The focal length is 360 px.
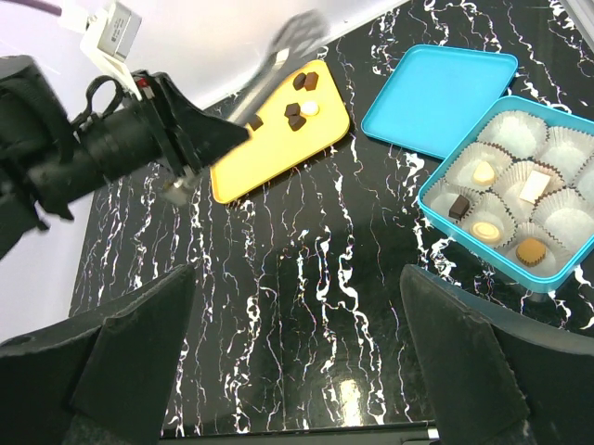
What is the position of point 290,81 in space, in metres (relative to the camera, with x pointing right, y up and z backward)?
(-0.021, 0.306, -0.761)

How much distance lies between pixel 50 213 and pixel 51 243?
0.74 meters

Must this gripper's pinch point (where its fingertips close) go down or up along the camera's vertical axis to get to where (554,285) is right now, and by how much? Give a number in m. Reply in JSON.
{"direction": "down", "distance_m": 0.043}

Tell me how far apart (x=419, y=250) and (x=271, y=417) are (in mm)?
318

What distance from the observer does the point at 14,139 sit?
269 mm

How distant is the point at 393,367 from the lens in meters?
0.46

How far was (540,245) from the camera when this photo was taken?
411 millimetres

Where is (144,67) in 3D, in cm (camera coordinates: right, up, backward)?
(-34.8, 35.5, -80.1)

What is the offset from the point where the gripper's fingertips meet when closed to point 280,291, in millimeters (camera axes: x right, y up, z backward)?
(-31, -86, -439)

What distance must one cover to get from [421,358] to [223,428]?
525 millimetres

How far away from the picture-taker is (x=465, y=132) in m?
0.53

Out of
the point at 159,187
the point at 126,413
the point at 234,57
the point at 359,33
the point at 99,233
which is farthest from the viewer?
the point at 99,233

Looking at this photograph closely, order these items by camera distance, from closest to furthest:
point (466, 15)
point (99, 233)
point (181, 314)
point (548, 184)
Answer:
point (181, 314), point (548, 184), point (466, 15), point (99, 233)

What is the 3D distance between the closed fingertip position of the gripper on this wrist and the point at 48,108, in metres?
0.25

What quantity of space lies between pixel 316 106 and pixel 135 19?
42.0cm

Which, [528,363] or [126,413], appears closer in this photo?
[528,363]

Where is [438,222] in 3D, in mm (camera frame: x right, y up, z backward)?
(177, 5, -465)

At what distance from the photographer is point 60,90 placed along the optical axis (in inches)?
32.97

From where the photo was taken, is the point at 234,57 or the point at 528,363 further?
the point at 234,57

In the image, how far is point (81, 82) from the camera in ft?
2.70

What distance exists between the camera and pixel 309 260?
0.58 metres

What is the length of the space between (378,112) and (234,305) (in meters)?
0.41

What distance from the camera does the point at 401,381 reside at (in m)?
0.45

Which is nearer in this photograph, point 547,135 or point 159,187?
point 547,135

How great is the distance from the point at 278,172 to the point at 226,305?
0.26m

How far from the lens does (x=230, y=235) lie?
27.11 inches

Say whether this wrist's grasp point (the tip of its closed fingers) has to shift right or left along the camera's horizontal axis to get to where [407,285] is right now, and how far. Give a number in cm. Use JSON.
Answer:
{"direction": "right", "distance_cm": 4.3}
